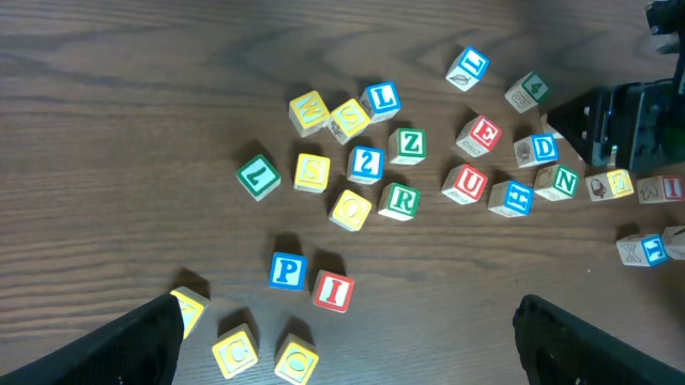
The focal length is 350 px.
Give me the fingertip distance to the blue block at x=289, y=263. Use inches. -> 8.8 in from the fingertips.
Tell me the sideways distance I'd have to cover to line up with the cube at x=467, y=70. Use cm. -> Roughly 13.4 cm right.
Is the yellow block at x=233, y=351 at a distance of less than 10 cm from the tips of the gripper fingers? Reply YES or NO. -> NO
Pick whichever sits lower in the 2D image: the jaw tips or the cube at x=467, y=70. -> In the 2D image, the jaw tips appear lower than the cube at x=467, y=70.
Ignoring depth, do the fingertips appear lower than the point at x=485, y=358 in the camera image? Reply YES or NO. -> NO.
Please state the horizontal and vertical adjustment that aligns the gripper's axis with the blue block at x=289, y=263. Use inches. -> The gripper should go 1.9 in left and 4.8 in down.
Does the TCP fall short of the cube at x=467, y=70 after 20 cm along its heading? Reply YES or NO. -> YES
